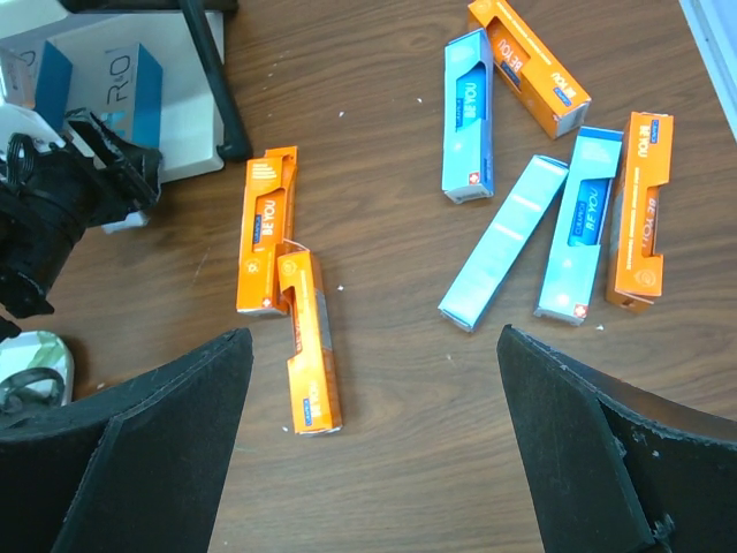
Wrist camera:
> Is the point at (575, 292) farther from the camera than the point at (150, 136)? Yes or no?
no
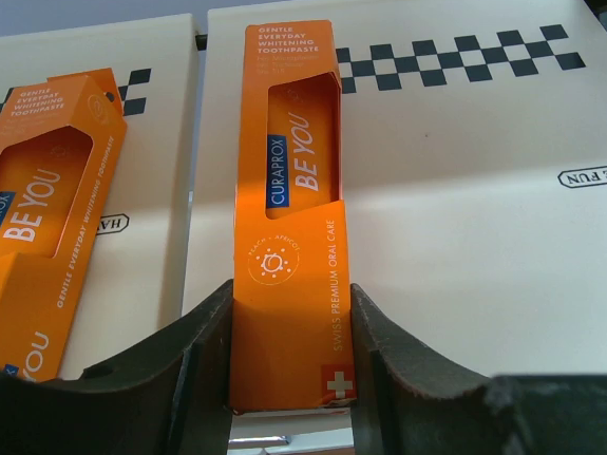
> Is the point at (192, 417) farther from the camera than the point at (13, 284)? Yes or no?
no
